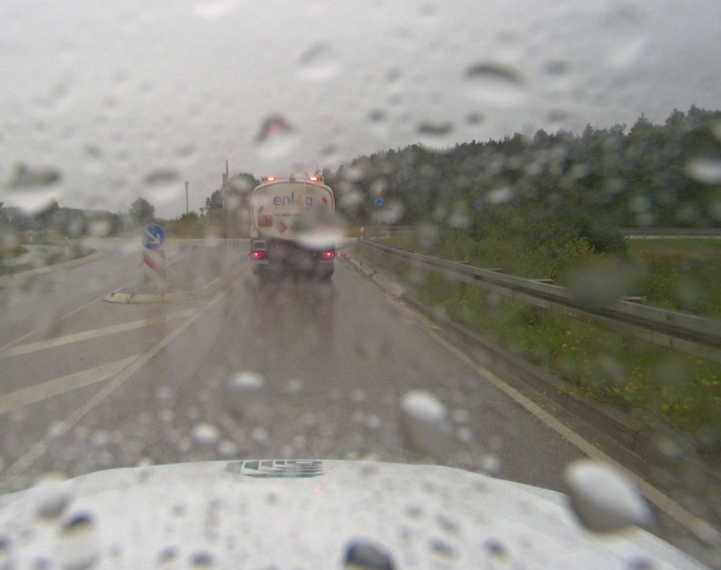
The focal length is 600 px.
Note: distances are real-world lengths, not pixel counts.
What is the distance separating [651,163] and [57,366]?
2943 inches

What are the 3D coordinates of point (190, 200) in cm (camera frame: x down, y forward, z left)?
(-193, 1337, 403)

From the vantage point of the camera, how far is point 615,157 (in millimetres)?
73480

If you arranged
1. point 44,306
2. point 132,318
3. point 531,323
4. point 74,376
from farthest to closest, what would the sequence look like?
point 132,318, point 44,306, point 531,323, point 74,376

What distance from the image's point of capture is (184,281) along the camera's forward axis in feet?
44.3

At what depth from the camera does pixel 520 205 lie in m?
44.2

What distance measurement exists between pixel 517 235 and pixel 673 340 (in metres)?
29.6

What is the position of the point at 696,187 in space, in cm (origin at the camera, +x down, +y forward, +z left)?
(-1064, 7052, -3534)

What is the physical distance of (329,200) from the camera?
55.4ft

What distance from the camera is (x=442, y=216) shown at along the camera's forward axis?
34681 millimetres

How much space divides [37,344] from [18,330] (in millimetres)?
1491

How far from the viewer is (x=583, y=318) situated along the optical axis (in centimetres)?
651

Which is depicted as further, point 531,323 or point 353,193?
point 353,193

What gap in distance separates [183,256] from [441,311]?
20.6 feet

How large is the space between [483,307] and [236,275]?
6566 mm

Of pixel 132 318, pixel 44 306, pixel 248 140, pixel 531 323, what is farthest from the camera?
pixel 248 140

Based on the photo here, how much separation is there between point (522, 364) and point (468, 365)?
795 millimetres

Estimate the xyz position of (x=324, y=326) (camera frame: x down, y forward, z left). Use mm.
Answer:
(1131, 16988, 1141)

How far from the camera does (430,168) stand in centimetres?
7960

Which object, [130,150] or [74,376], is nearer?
[74,376]

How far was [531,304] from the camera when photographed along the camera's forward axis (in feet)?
26.9

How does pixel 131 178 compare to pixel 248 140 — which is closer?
pixel 131 178

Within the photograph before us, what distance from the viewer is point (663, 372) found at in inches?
184
